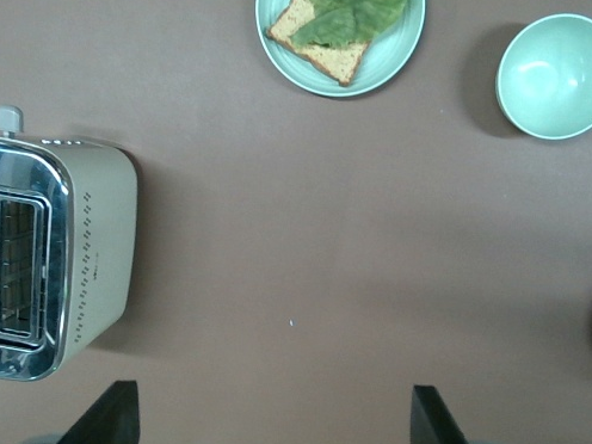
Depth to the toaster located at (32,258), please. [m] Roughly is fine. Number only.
0.49
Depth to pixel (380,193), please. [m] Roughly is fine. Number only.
0.60
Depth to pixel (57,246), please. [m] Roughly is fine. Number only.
0.46
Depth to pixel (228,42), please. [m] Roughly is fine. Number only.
0.58
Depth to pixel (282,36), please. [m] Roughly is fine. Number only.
0.55
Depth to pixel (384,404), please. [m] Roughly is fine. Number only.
0.64
